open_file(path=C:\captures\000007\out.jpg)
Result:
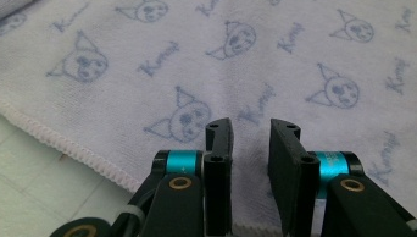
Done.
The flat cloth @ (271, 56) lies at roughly 14.4 cm from the camera.
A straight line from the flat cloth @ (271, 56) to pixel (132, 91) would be 7.5 cm long.
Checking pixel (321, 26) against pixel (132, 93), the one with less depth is pixel (132, 93).
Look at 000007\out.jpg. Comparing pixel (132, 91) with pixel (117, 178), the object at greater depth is pixel (132, 91).
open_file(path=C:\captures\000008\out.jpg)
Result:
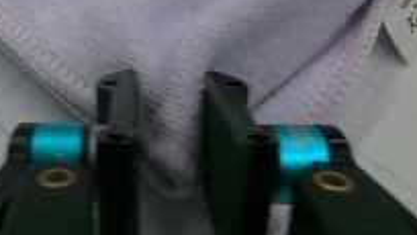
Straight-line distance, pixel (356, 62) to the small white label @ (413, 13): 4.3 cm.
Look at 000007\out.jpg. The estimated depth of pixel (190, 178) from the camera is 7.1 cm.
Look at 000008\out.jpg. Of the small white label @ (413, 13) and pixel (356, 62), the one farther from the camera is the small white label @ (413, 13).
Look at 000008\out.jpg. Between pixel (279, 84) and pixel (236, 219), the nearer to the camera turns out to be pixel (236, 219).
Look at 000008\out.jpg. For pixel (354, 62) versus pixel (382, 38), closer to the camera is pixel (354, 62).
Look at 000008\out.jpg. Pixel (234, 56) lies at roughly 9.7 cm from the camera.
